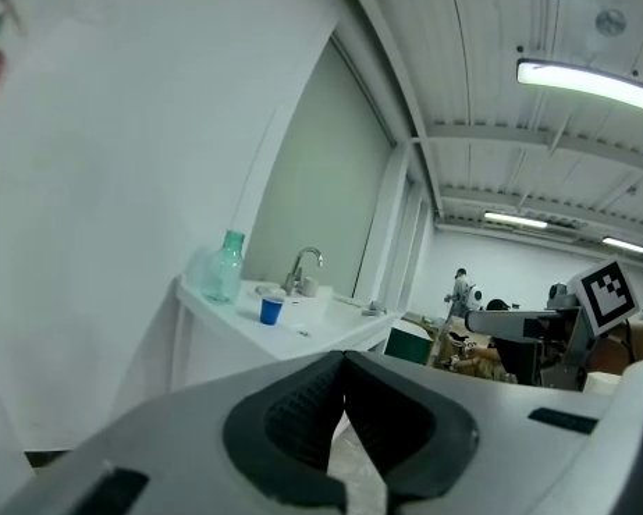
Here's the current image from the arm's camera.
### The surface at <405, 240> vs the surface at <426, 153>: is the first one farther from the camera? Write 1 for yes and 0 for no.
1

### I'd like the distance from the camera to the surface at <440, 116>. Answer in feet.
approx. 6.3 feet

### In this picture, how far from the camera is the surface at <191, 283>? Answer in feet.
approx. 2.3 feet

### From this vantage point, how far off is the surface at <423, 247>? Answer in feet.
approx. 12.1 feet

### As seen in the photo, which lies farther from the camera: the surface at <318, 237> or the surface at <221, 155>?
the surface at <318, 237>

